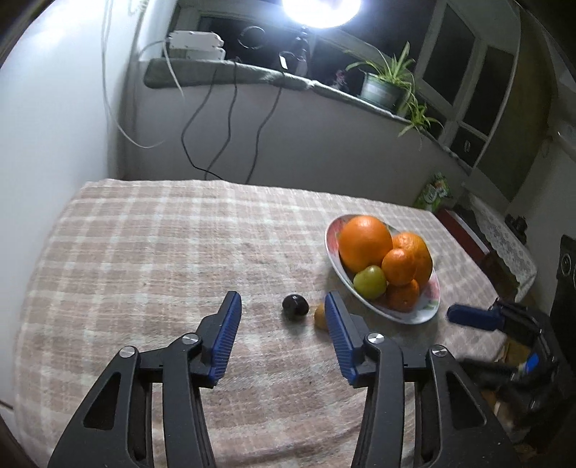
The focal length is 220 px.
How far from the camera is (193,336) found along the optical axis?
0.250 feet

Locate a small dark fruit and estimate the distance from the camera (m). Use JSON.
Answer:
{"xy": [295, 306], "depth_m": 0.189}

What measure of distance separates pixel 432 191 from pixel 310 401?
1027 mm

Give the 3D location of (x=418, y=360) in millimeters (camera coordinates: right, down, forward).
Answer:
(53, 48, 66)

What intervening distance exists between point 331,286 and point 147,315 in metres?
0.190

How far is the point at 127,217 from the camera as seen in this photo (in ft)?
0.731

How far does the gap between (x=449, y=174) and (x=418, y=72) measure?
1.002 meters

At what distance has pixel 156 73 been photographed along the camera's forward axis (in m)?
0.337

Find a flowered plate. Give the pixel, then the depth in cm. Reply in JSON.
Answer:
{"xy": [414, 319], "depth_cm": 19.5}

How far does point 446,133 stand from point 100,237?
2478 mm

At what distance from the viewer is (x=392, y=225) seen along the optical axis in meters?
0.395

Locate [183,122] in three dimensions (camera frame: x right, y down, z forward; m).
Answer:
(-0.244, -0.284, 0.446)

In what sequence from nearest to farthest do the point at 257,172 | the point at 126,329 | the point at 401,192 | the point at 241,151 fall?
the point at 126,329 → the point at 241,151 → the point at 257,172 → the point at 401,192

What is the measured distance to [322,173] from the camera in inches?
27.22

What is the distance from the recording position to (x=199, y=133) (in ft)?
1.562

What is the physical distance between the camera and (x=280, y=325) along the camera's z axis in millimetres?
188

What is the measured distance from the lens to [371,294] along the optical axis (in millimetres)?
195

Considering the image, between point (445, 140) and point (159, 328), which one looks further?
point (445, 140)

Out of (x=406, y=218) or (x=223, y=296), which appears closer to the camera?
(x=223, y=296)

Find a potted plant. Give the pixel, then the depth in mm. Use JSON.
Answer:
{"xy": [383, 86], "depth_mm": 560}
